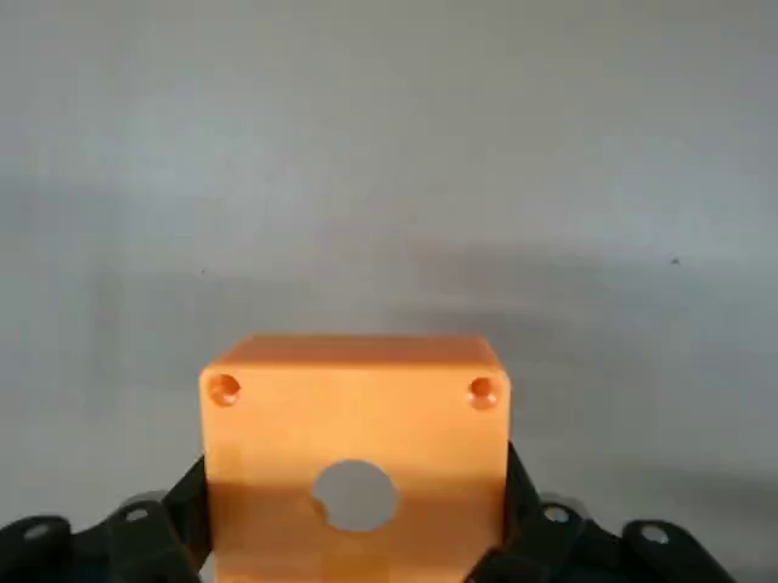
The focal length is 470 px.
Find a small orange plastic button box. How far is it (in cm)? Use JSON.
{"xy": [298, 406], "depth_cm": 11.4}
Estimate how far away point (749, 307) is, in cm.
30.1
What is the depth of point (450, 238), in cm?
29.7
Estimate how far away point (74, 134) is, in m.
0.290
